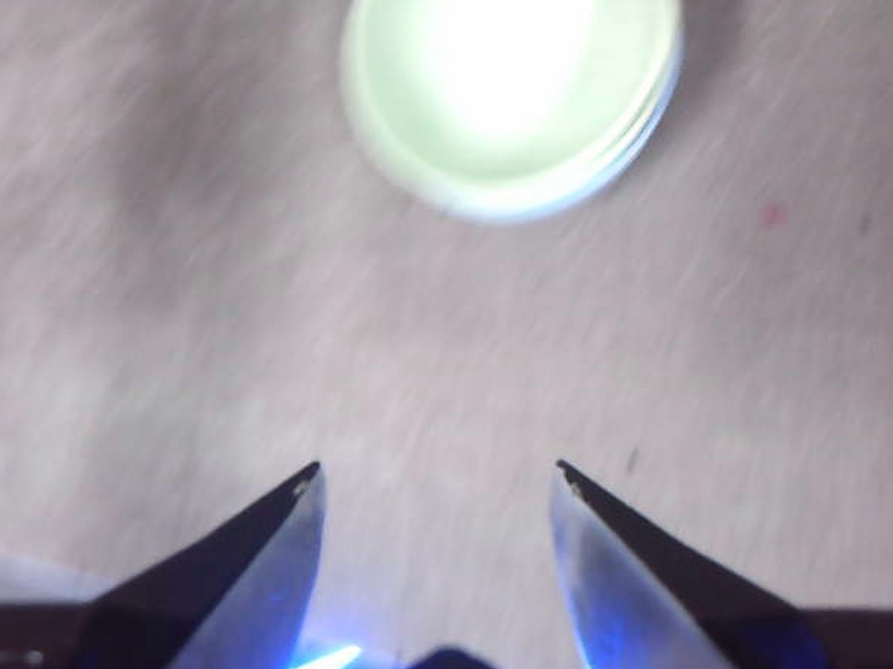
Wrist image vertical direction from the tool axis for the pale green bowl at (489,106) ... up
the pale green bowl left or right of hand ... right
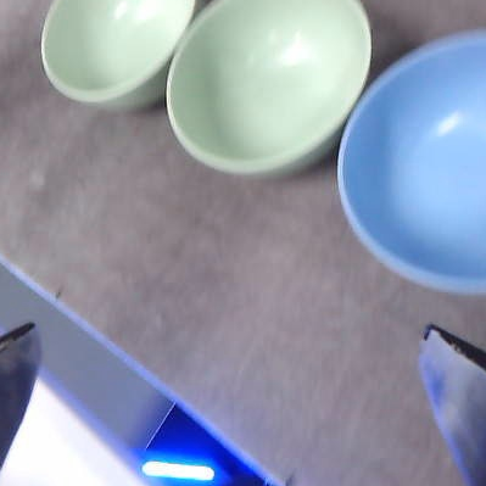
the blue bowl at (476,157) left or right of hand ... right
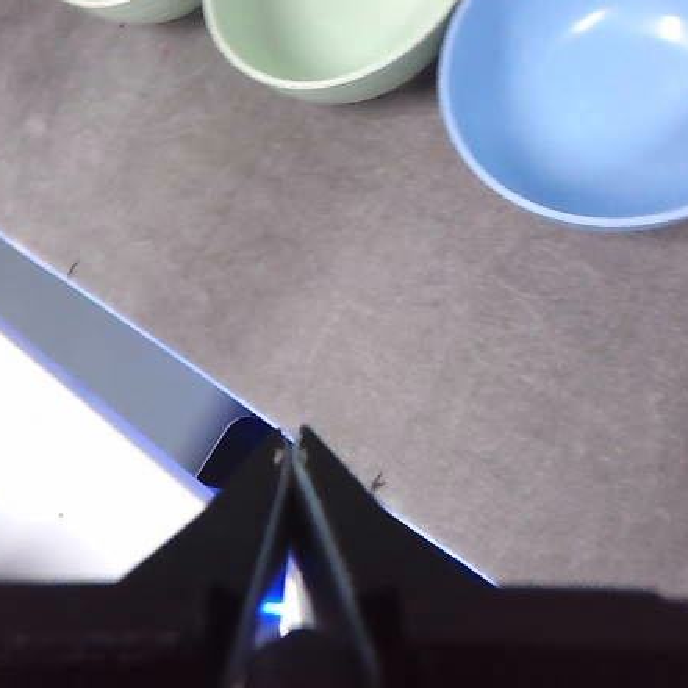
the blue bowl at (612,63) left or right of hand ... right
